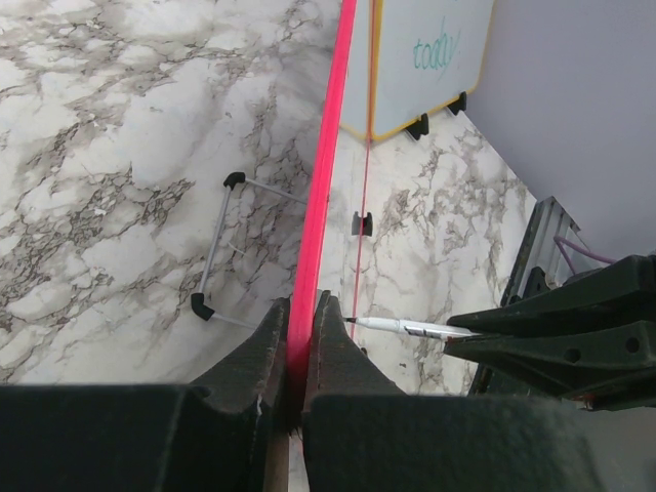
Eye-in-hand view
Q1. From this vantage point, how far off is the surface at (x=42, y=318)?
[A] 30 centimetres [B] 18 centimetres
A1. A

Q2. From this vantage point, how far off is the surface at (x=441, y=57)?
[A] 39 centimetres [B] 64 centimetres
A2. B

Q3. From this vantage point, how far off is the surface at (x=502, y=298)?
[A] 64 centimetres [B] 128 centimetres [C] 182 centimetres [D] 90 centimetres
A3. A

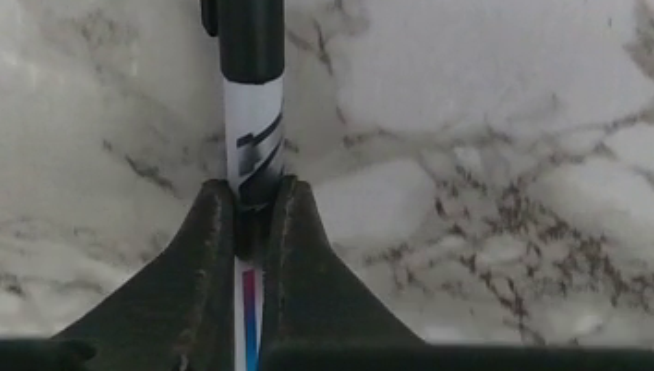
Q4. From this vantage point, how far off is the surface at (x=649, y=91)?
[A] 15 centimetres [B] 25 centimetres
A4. A

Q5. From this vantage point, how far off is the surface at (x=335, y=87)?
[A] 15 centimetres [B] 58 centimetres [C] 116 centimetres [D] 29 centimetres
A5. A

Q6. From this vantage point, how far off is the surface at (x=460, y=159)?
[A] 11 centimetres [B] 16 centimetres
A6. B

